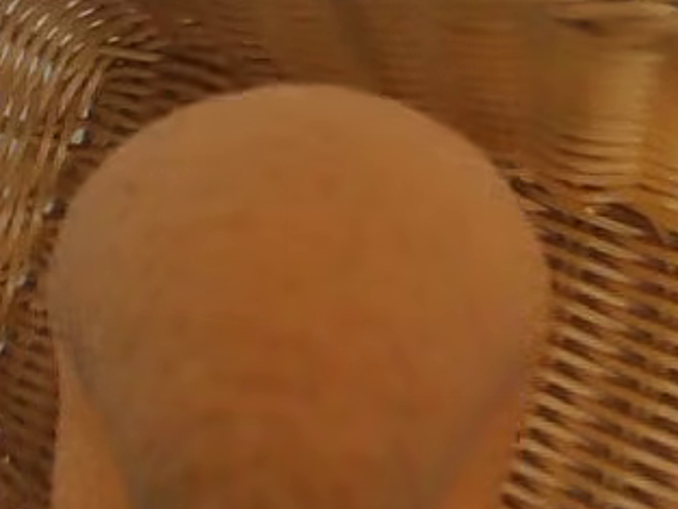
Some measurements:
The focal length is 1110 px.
Q: Estimate the camera's range to the spot at pixel x=53, y=50. In centimeters, please. Roughly is fine. Leave out the unit.
A: 29
Q: depth from camera for the spot at pixel x=79, y=161
In centimeters, please. Roughly is fine. Leave out the unit.
A: 30
Q: Of the spot at pixel x=505, y=14 and the spot at pixel x=458, y=76, which lies nearer to the camera?
A: spot at pixel x=505, y=14
Q: Taking 20 cm as the threshold, is the spot at pixel x=646, y=429 beyond it from the camera? True or false?
A: True
Q: How far are the spot at pixel x=646, y=429 and the spot at pixel x=655, y=230 from each other (centimeters)? Roughly is fine. Leave out the unit.
A: 4
Q: Range to the spot at pixel x=655, y=230 (centimeters)? Roughly is fine. Leave out the unit.
A: 25
Q: Quick one: depth of the spot at pixel x=484, y=128 (centimeters)? Roughly is fine. Leave out the unit.
A: 25
Q: If I drew a straight line from the spot at pixel x=484, y=128 to the spot at pixel x=79, y=161, how long would it be (centimeters)? Roughly is fine. Leave out the unit.
A: 11
